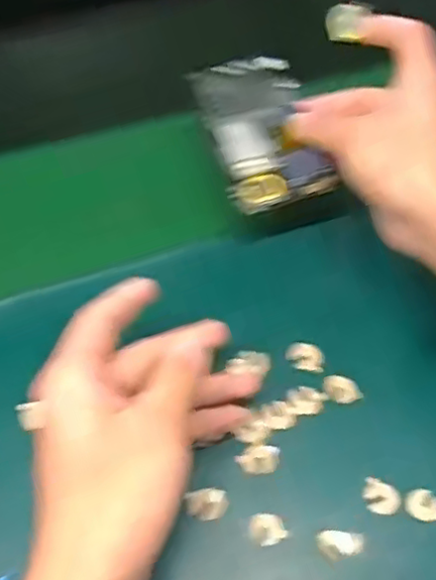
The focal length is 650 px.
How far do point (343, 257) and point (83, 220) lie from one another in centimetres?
33.2

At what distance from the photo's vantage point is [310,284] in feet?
1.432

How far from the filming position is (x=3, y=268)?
0.625 m

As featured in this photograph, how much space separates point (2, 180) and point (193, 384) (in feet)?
1.265

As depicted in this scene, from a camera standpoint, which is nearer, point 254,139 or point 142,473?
point 142,473

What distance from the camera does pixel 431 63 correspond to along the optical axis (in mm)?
400

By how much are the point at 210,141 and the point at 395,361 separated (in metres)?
0.188

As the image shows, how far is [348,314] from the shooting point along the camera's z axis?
42.9 cm

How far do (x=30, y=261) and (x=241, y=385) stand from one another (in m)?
0.350

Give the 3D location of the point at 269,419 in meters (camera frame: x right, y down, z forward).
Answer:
(0.031, 0.078, 0.387)

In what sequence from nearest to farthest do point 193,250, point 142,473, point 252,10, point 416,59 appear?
point 142,473, point 416,59, point 193,250, point 252,10

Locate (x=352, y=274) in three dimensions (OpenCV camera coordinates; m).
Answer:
(0.090, -0.010, 0.431)

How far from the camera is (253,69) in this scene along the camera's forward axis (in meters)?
0.478

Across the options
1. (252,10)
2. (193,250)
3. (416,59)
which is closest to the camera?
(416,59)

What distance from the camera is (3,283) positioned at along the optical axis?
2.042ft

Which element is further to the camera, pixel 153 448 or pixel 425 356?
pixel 425 356

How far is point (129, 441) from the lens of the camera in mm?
280

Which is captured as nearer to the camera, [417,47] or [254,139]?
[417,47]

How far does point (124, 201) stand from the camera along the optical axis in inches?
27.46

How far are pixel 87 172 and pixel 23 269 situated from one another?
4.70 inches

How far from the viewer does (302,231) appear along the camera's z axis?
17.25 inches

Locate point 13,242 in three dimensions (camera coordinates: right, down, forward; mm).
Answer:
(-191, -43, 634)

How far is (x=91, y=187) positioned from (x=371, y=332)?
369mm
